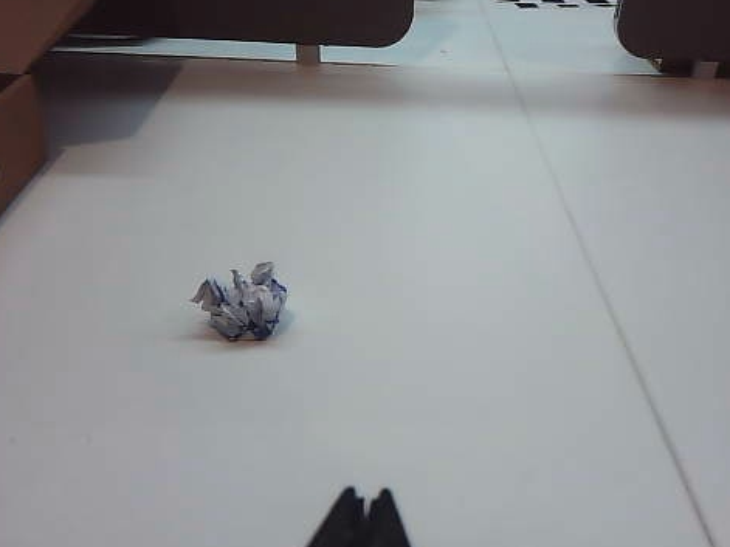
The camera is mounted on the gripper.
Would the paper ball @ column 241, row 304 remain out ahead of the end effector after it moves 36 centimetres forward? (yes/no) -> No
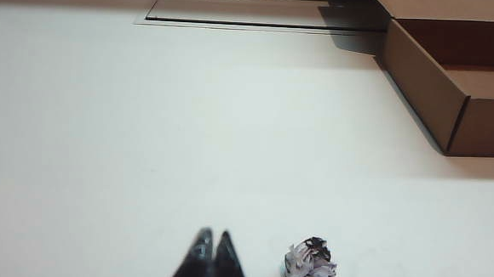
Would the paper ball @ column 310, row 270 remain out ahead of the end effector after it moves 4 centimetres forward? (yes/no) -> Yes
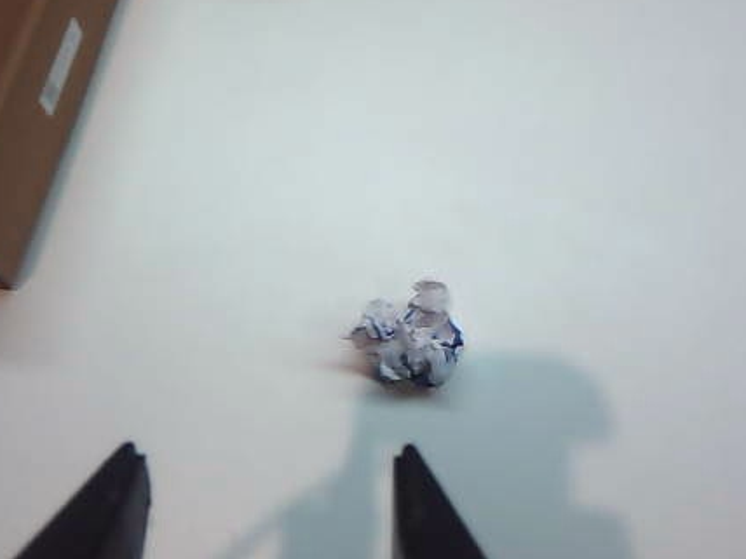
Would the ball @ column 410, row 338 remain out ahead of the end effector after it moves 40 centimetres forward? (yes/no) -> No
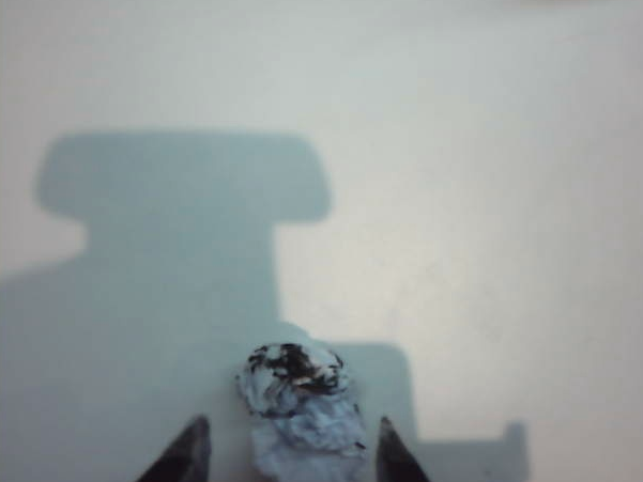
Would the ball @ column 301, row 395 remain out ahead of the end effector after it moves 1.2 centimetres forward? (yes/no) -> Yes
